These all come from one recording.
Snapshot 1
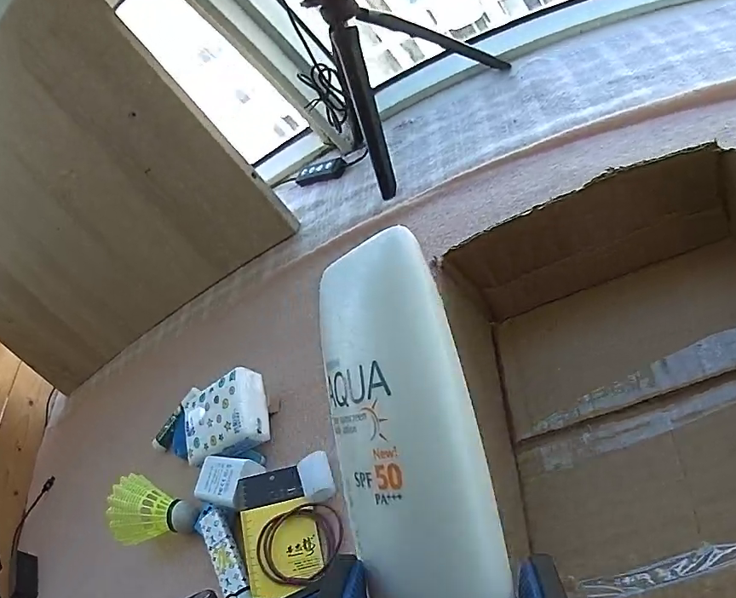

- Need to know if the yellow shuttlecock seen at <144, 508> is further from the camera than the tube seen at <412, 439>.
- yes
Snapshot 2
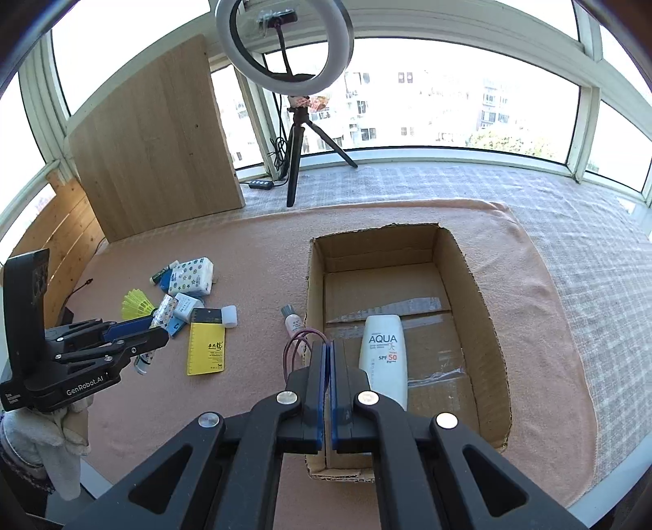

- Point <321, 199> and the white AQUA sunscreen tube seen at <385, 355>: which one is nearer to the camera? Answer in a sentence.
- Between point <321, 199> and the white AQUA sunscreen tube seen at <385, 355>, the one that comes first in depth is the white AQUA sunscreen tube seen at <385, 355>.
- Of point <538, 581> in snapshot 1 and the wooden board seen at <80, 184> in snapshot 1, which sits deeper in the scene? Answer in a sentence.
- Of the two, point <538, 581> in snapshot 1 and the wooden board seen at <80, 184> in snapshot 1, the farther is the wooden board seen at <80, 184> in snapshot 1.
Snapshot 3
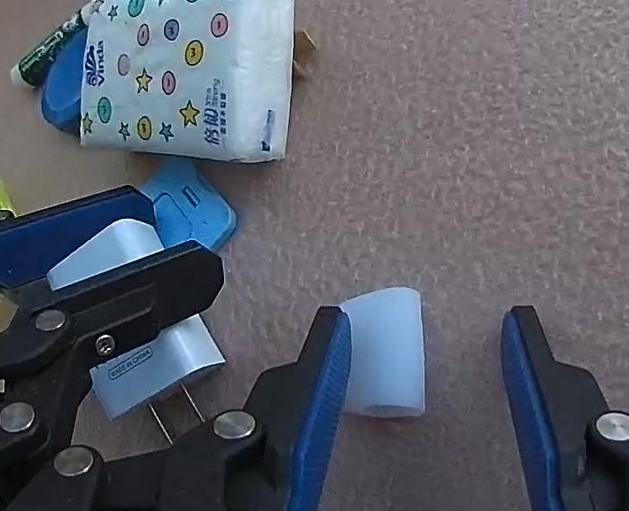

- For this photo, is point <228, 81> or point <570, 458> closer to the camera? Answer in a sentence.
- Weighing point <228, 81> against point <570, 458> for camera distance, the nearer is point <570, 458>.
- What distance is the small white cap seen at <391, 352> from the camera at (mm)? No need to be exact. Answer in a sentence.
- Looking through the camera, the small white cap seen at <391, 352> is about 126 millimeters away.
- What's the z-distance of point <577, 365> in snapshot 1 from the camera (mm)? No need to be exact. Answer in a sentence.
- By my estimate, point <577, 365> in snapshot 1 is 253 millimeters from the camera.
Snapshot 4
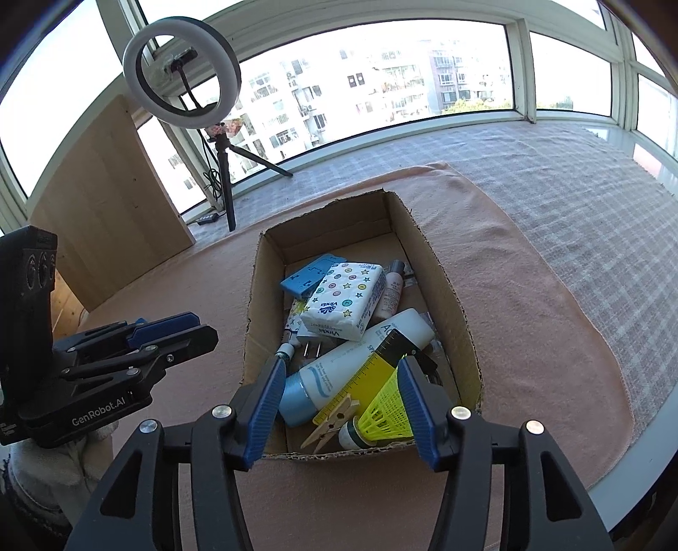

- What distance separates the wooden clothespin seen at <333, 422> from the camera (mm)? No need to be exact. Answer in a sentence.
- The camera sees the wooden clothespin seen at <333, 422> at a depth of 179 millimeters.
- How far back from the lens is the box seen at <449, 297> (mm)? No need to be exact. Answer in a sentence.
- The depth of the box seen at <449, 297> is 188 millimeters.
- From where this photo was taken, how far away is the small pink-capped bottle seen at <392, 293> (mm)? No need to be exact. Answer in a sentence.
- The camera sees the small pink-capped bottle seen at <392, 293> at a depth of 249 millimeters.
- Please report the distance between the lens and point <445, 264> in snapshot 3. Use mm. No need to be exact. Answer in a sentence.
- The depth of point <445, 264> in snapshot 3 is 135 millimeters.
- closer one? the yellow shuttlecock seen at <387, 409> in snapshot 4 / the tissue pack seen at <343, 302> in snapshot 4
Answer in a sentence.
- Measured from the camera, the closer of the yellow shuttlecock seen at <387, 409> in snapshot 4 and the tissue pack seen at <343, 302> in snapshot 4 is the yellow shuttlecock.
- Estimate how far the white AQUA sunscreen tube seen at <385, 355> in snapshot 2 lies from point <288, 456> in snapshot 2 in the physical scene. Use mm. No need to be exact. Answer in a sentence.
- The distance separating point <288, 456> in snapshot 2 and the white AQUA sunscreen tube seen at <385, 355> in snapshot 2 is roughly 143 millimeters.
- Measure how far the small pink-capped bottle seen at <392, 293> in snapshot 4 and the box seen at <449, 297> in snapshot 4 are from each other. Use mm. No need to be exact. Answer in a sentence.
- Taking depth into account, the small pink-capped bottle seen at <392, 293> in snapshot 4 and the box seen at <449, 297> in snapshot 4 are 70 millimeters apart.
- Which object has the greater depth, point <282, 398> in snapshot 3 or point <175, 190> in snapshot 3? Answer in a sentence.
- Between point <282, 398> in snapshot 3 and point <175, 190> in snapshot 3, the one lying at greater depth is point <175, 190> in snapshot 3.
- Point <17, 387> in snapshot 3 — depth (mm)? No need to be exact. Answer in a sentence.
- Point <17, 387> in snapshot 3 has a depth from the camera of 91 millimeters.
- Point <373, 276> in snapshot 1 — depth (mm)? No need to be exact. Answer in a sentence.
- The camera is separated from point <373, 276> in snapshot 1 by 128 millimeters.
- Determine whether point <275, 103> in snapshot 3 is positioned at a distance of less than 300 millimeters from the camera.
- yes
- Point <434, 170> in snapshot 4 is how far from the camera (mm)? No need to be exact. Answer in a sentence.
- In camera coordinates, point <434, 170> in snapshot 4 has a depth of 398 millimeters.
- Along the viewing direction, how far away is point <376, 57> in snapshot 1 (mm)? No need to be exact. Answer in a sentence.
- Looking through the camera, point <376, 57> in snapshot 1 is about 556 millimeters away.
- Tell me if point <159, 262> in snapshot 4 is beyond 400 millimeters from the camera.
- yes
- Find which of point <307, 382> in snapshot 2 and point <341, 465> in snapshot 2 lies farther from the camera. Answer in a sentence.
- Of the pair point <307, 382> in snapshot 2 and point <341, 465> in snapshot 2, the one farther out is point <341, 465> in snapshot 2.
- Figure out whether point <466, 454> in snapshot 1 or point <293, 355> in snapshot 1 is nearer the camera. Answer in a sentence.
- When point <293, 355> in snapshot 1 and point <466, 454> in snapshot 1 are compared by distance to the camera, the closer is point <466, 454> in snapshot 1.
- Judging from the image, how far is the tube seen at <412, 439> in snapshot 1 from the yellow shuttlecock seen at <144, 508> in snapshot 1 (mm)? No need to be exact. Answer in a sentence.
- The vector from the tube seen at <412, 439> in snapshot 1 to the yellow shuttlecock seen at <144, 508> in snapshot 1 has a length of 350 millimeters.
